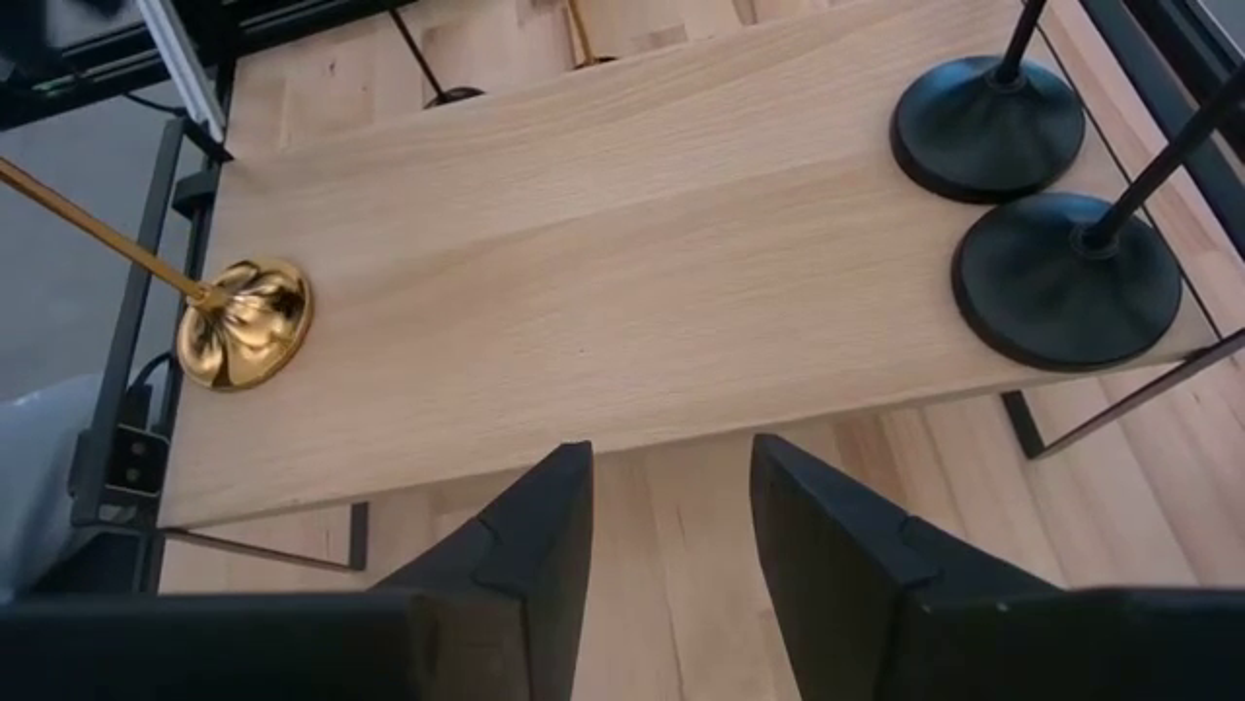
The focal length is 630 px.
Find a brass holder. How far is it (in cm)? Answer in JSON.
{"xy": [244, 324], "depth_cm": 27.7}
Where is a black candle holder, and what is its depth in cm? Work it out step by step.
Position in the image: (987, 123)
Edges: (913, 181), (1060, 78)
Size in pixels = √((1060 - 913)² + (181 - 78)²) = 179 px
Physical size ≈ 6.8 cm
Distance from the camera = focal length × physical size / size in pixels = 630 × 6.8 / 179 = 23.9 cm
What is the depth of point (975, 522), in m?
0.339
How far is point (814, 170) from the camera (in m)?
0.269
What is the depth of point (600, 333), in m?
0.259
